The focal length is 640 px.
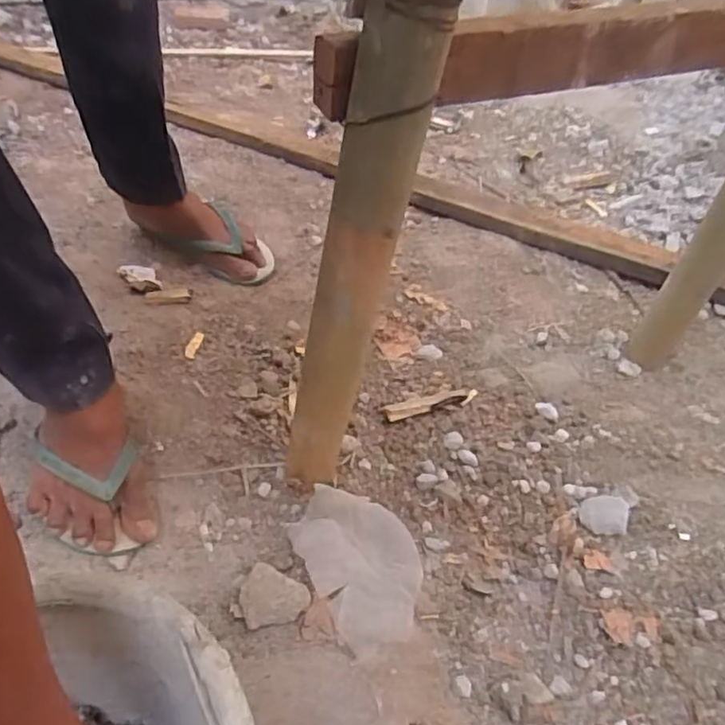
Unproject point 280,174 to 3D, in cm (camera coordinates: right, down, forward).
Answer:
(-16.6, -37.4, 130.2)

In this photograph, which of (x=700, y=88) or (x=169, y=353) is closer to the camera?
(x=169, y=353)

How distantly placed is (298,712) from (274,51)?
5.871 ft

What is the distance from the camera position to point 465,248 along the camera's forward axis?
114.0cm

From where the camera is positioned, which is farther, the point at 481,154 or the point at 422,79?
the point at 481,154

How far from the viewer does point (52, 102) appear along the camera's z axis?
159.9cm

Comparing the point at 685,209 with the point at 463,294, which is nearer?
the point at 463,294

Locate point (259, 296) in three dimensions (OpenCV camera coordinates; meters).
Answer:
(-0.162, -0.101, 0.995)

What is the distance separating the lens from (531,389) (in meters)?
0.872

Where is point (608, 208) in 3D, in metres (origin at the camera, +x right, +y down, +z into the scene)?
(0.472, -0.292, 1.273)

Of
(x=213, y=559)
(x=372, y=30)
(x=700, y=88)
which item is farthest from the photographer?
(x=700, y=88)

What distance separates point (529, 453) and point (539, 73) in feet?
1.392

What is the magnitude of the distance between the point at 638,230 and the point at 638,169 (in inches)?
10.78

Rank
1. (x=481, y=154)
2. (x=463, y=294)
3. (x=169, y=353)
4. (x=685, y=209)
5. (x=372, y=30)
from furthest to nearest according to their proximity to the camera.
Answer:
(x=481, y=154), (x=685, y=209), (x=463, y=294), (x=169, y=353), (x=372, y=30)

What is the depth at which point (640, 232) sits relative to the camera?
4.025 ft

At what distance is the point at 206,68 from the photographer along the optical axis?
179.0 centimetres

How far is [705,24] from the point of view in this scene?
592 mm

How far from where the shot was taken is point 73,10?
70.8 centimetres

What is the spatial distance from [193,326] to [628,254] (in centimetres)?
72.7

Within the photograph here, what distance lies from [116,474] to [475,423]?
439 millimetres

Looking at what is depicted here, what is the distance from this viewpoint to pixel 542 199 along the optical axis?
130.3 centimetres

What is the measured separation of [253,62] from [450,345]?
1.269m

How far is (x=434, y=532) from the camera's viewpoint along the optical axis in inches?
27.47
